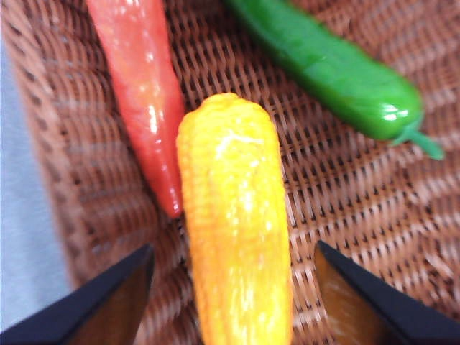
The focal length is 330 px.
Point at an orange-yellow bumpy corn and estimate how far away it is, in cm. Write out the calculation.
Position in the image: (227, 139)
Opposite edges: (188, 226), (286, 215)
Size in the image = √((286 − 188)² + (226 − 215)²) = 99 px
True size ≈ 4.4 cm
Depth = focal length × true size ÷ size in the image = 330 × 4.4 ÷ 99 = 14.7 cm
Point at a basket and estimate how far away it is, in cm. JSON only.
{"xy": [382, 203], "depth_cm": 18.0}
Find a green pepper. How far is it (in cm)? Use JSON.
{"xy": [363, 91], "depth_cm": 15.3}
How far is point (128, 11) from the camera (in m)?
0.14
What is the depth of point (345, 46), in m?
0.16
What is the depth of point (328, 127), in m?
0.18
